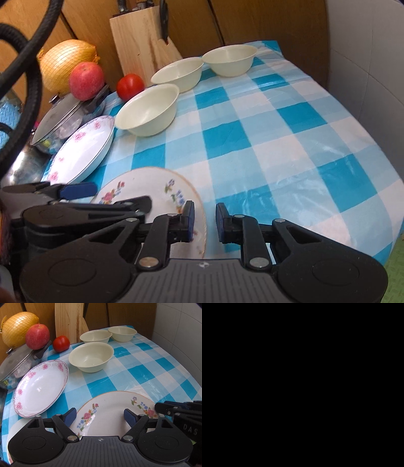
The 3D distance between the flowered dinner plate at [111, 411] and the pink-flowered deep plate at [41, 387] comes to 20.3 centimetres.
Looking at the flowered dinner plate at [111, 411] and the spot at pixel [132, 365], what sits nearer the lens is the flowered dinner plate at [111, 411].
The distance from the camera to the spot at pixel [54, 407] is 19.7 centimetres.
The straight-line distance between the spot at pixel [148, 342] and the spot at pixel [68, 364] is 33.6 centimetres.
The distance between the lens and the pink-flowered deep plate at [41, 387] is 23.3 centimetres.
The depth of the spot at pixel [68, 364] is 28.2 centimetres.
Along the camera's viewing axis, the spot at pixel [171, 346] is 46.4 centimetres out.
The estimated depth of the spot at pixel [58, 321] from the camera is 27.4 centimetres.
